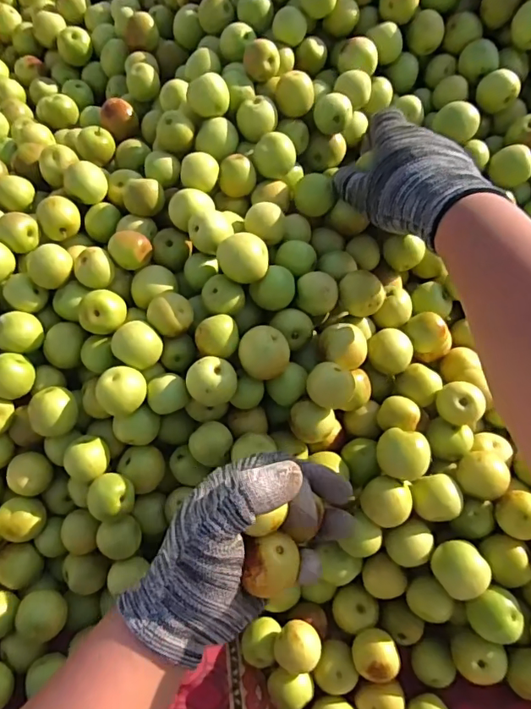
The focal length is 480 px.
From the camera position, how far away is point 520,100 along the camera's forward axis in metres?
0.469

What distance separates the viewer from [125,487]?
33.0 centimetres

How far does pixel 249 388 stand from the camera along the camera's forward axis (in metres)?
0.355

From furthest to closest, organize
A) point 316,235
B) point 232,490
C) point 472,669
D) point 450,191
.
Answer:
1. point 316,235
2. point 472,669
3. point 450,191
4. point 232,490

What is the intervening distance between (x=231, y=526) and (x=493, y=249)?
20.8 centimetres

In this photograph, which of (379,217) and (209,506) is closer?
(209,506)

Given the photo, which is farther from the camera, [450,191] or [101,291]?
[101,291]

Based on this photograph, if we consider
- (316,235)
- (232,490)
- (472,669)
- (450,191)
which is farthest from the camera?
(316,235)

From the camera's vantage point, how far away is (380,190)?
0.343m

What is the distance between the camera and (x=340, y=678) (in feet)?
1.131

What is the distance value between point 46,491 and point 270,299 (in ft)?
0.748

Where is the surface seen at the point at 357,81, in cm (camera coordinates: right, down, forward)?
(7.8, -23.3, 41.9)

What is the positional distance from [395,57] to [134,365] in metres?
0.366

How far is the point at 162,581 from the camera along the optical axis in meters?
0.249

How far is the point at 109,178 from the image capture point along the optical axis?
40.3cm

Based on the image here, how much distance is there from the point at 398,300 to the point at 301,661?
10.70 inches

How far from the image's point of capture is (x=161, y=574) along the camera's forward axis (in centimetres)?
25.0

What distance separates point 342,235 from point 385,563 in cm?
26.6

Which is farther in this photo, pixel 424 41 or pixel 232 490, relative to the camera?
pixel 424 41

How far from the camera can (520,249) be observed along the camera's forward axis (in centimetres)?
26.6

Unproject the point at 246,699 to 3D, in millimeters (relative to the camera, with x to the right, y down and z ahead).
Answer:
(-14, 254, 354)

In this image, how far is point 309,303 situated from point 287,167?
0.121 m

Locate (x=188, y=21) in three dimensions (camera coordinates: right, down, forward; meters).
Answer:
(-0.074, -0.321, 0.464)
